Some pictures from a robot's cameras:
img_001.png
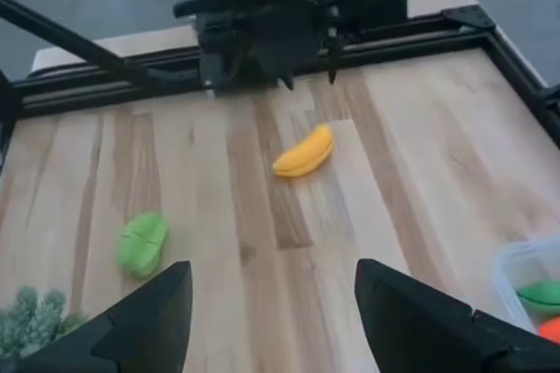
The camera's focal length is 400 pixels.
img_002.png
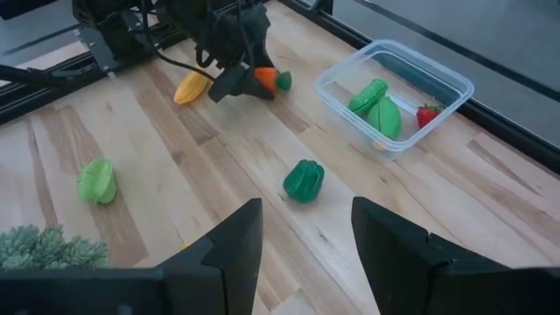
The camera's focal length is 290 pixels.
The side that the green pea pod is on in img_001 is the right.
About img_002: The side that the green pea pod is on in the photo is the right.
